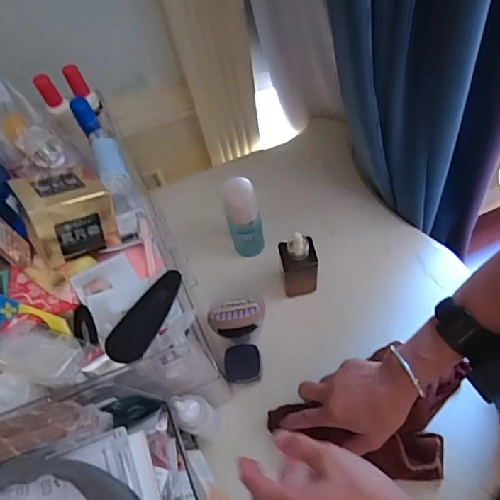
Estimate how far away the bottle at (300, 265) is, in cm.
59.3
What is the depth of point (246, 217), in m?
0.586
